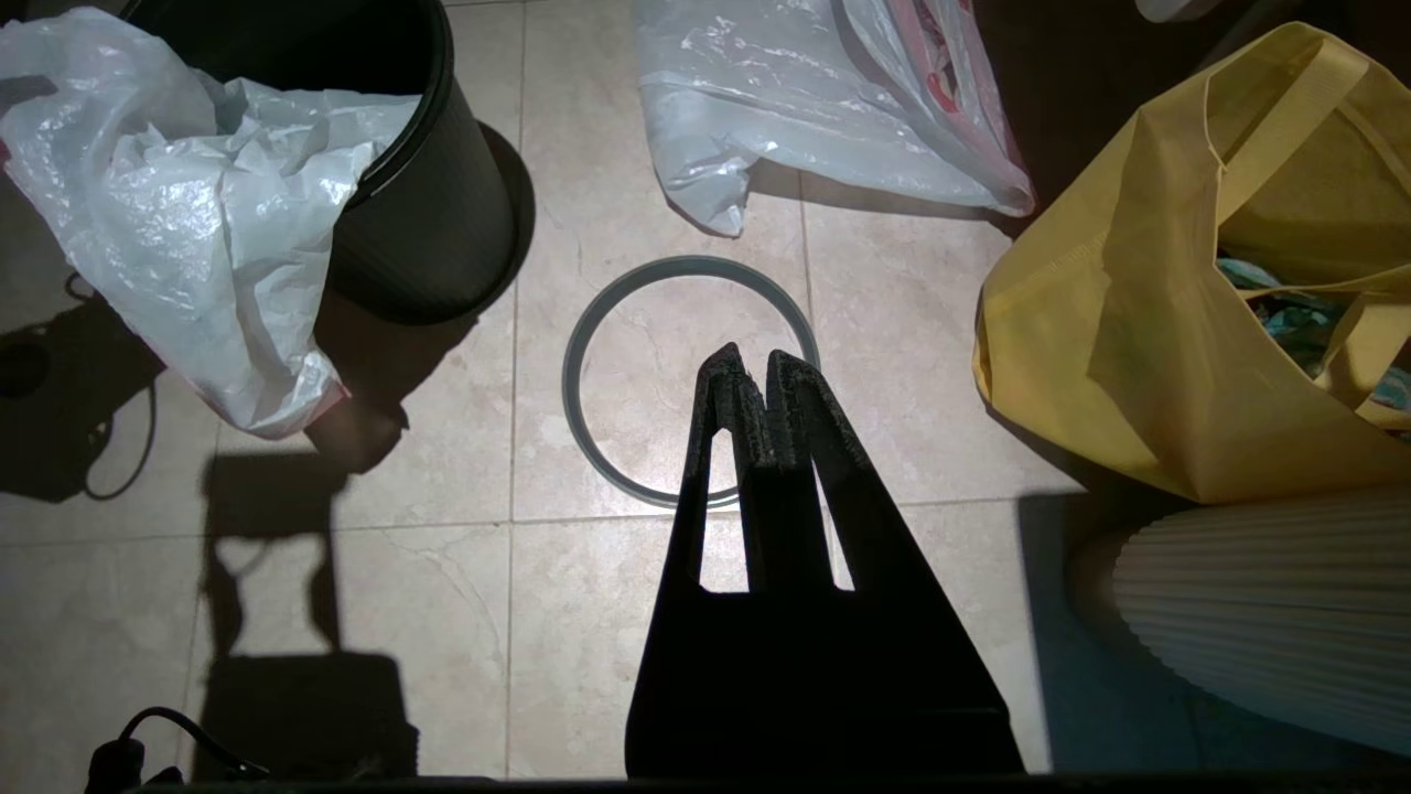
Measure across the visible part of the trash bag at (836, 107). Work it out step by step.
Physical span: about 34.2 cm
Edge pixels: (646, 120), (998, 96)
Span in the image = sqrt((998 - 646)^2 + (120 - 96)^2) = 353 px
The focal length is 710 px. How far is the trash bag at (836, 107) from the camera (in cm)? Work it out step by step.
Depth = focal length * physical span / span in the image = 710 * 34.2 / 353 = 68.8 cm
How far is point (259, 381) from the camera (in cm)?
47.5
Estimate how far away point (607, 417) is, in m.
0.684
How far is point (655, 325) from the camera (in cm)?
70.3
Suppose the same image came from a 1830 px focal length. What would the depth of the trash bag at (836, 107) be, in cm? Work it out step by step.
Depth = focal length * physical span / span in the image = 1830 * 34.2 / 353 = 177.3 cm
